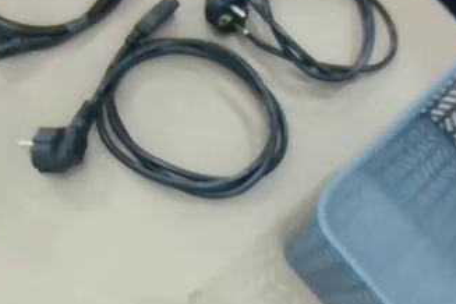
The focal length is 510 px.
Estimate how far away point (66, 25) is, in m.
0.43
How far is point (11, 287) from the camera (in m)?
0.38
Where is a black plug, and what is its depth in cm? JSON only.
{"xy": [57, 148], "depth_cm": 37.9}
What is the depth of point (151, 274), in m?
0.39
